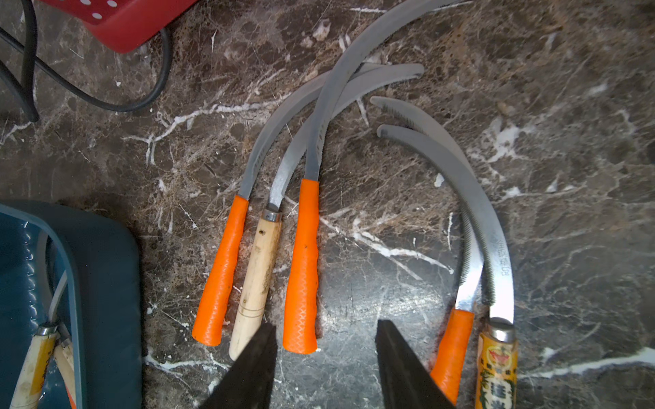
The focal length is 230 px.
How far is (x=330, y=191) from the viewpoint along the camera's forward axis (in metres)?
0.201

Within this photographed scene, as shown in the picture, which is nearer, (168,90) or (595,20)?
(595,20)

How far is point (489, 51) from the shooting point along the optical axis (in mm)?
158

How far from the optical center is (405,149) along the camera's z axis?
18.0 cm

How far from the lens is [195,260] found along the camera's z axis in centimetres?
25.2

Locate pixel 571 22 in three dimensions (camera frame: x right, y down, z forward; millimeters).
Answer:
(155, -107, 144)

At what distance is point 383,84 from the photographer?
17.7 cm

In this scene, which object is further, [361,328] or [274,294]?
[274,294]

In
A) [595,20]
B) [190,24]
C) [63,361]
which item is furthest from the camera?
[63,361]

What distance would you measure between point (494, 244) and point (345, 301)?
0.124 metres

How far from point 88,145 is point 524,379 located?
1.630 feet

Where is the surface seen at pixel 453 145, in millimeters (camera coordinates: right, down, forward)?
(93, -40, 169)

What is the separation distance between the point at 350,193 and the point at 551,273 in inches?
5.98

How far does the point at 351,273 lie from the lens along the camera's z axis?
0.666 ft

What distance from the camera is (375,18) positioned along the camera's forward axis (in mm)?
177

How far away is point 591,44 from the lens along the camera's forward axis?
142 mm

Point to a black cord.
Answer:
(119, 108)

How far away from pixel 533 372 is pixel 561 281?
0.224 feet
